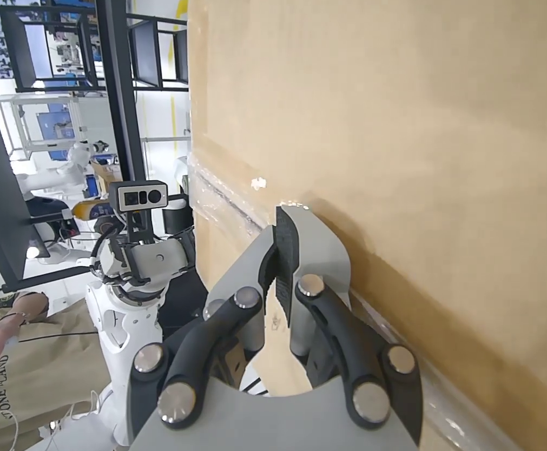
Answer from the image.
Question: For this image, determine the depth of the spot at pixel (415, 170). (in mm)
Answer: Approximately 89 millimeters.

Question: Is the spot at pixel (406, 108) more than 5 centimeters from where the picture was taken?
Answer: Yes

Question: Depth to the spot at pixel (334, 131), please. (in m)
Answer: Its depth is about 0.114 meters.

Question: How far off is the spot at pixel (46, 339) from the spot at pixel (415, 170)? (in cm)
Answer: It comes to 97.9 centimeters.

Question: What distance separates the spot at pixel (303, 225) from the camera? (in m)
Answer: The depth is 0.102 meters.

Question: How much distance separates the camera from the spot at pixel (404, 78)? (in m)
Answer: About 0.084 meters.

